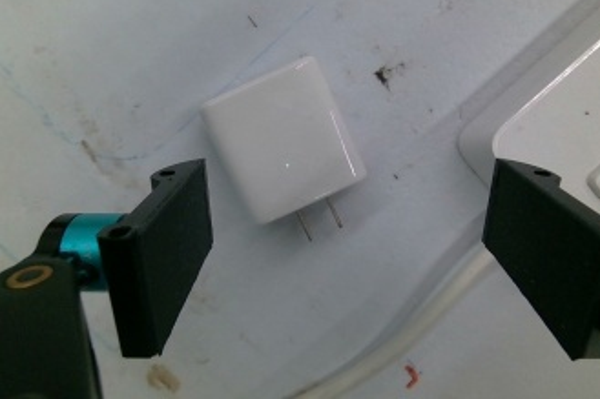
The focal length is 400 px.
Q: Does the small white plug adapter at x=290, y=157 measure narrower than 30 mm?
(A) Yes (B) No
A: (B)
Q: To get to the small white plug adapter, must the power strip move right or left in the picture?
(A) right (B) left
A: (B)
